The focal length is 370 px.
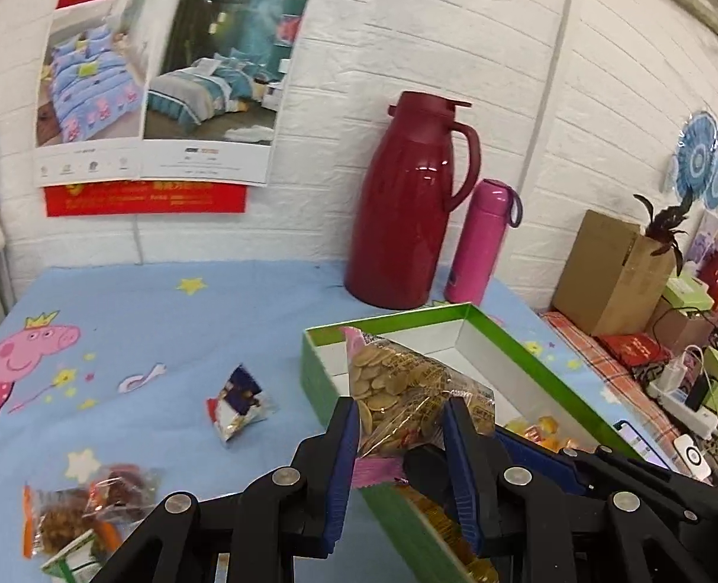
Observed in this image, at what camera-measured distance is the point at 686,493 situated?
83 mm

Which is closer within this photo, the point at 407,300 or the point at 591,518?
the point at 591,518

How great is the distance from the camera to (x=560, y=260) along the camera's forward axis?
2.448 feet

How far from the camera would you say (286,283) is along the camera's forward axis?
1.763 ft

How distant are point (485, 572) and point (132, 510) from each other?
24.1 centimetres

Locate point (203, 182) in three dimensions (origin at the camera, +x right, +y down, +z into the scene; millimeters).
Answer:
(-228, -159, 482)

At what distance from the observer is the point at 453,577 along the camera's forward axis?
0.516ft

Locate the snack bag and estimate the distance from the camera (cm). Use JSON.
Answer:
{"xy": [400, 390], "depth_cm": 13.7}

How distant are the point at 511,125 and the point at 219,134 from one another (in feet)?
1.565

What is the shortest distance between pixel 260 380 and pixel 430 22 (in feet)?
1.792

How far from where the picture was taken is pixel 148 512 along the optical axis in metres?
0.195

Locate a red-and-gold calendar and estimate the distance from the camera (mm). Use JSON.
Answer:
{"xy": [163, 47], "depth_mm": 358}

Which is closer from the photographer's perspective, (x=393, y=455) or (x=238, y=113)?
(x=393, y=455)

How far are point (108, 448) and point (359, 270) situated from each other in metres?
0.397

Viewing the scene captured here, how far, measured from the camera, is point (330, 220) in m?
0.582

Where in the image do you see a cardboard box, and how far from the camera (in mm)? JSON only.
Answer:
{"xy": [607, 277], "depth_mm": 637}

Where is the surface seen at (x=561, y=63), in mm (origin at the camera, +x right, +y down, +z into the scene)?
(347, -425, 489)

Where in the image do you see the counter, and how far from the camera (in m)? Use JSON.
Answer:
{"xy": [163, 325], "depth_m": 0.409}

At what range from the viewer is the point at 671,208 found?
568mm

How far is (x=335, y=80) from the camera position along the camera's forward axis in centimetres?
46.6

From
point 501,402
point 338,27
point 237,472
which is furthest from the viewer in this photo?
point 338,27
